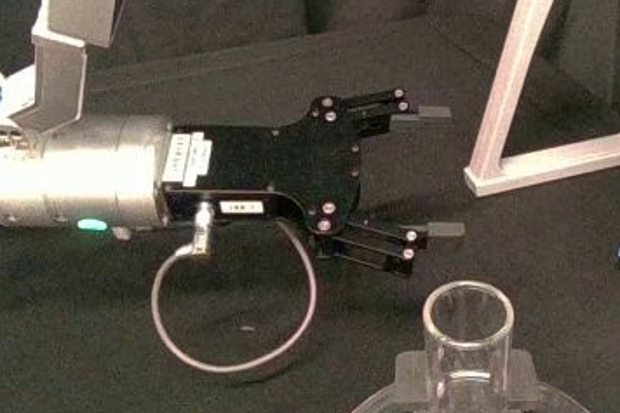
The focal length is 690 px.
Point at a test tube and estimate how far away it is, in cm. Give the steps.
Location: (469, 314)
Endpoints: (429, 396), (507, 396)
Span in the image = 507 - 429 = 78 px
Physical span: about 1.6 cm
Distance = focal length * physical span / span in the image = 690 * 1.6 / 78 = 14.2 cm
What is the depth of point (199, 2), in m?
0.704
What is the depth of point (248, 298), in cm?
42.2
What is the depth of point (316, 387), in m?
0.368
